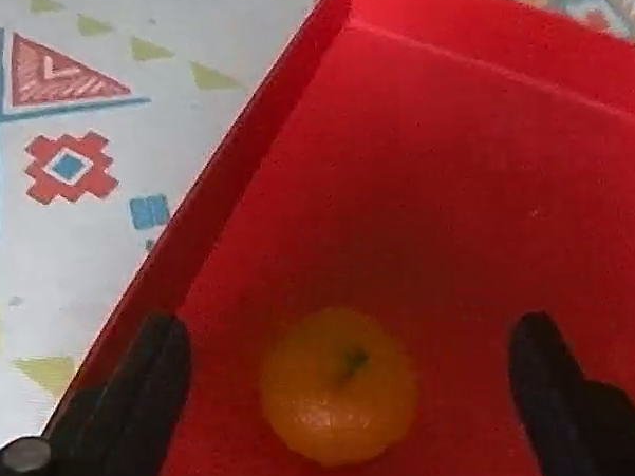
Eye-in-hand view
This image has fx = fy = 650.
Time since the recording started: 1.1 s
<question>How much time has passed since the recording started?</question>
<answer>1.1 seconds have passed since the recording started.</answer>
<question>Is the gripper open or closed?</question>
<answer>The gripper is open, with its two fingers spread apart.</answer>
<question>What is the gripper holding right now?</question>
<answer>The gripper isn't holding anything.</answer>
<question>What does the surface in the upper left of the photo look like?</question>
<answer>It is a white surface printed with colorful geometric shapes such as triangles.</answer>
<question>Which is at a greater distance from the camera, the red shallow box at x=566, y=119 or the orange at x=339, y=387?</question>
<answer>The red shallow box</answer>
